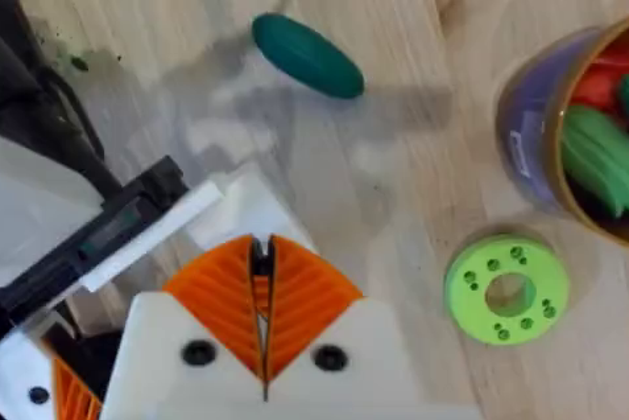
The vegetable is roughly 33 mm across.
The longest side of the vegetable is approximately 90 mm.
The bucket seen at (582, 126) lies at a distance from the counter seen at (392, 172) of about 126 mm.
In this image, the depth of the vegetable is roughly 328 mm.
